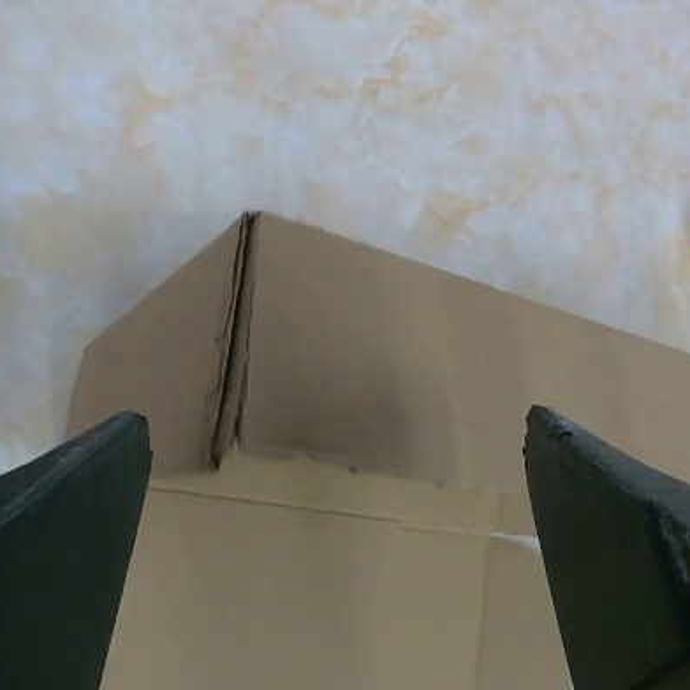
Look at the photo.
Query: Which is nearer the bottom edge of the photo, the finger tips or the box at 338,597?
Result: The box at 338,597.
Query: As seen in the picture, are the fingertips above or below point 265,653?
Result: Above.
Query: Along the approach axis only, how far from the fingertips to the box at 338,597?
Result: 0.048 m forward.
